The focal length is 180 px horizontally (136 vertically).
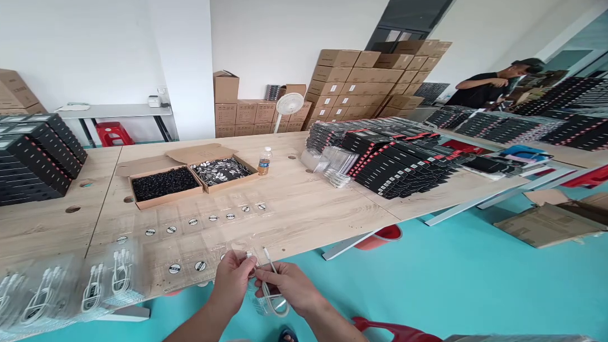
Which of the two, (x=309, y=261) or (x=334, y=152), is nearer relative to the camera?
(x=334, y=152)

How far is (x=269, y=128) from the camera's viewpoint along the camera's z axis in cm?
286.6

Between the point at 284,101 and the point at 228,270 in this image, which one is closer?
the point at 228,270

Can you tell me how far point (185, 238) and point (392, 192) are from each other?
99.8 cm

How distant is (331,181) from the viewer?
1124 mm

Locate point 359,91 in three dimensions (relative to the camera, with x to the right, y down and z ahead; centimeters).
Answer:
(81.9, -170.5, 345.6)

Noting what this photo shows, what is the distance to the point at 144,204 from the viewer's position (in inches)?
22.84

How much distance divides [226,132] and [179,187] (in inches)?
81.37

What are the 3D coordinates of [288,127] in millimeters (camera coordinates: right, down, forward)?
(-281, -1007, 3239)

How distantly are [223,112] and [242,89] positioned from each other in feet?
1.777

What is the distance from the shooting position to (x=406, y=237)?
205.9 centimetres

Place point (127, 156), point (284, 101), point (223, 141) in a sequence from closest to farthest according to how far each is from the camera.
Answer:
point (127, 156)
point (223, 141)
point (284, 101)

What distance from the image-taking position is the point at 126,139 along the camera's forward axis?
5.854ft

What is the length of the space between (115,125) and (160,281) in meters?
2.597

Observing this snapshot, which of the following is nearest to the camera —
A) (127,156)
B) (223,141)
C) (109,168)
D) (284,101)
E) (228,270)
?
(228,270)

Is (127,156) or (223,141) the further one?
(223,141)

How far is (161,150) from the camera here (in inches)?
37.36

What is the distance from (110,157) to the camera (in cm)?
80.1

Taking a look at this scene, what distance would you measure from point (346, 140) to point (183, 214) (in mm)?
1008

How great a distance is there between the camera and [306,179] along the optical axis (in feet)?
3.578

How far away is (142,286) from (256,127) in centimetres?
272.9

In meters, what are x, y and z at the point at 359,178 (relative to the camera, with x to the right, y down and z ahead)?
(0.290, 0.055, 1.187)

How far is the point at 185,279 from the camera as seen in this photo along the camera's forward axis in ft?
1.440
